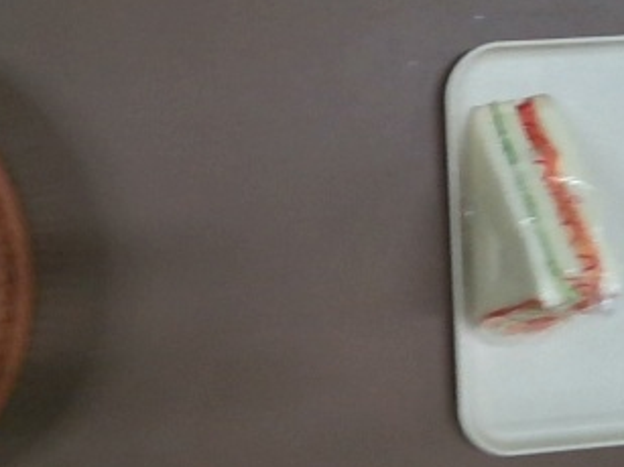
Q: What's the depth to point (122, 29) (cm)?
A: 47.4
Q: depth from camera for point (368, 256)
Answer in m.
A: 0.503
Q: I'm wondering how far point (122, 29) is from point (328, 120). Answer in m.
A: 0.136
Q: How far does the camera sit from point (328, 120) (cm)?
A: 48.9
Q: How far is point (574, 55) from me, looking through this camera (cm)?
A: 49.2
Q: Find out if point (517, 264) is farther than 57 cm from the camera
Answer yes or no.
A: No
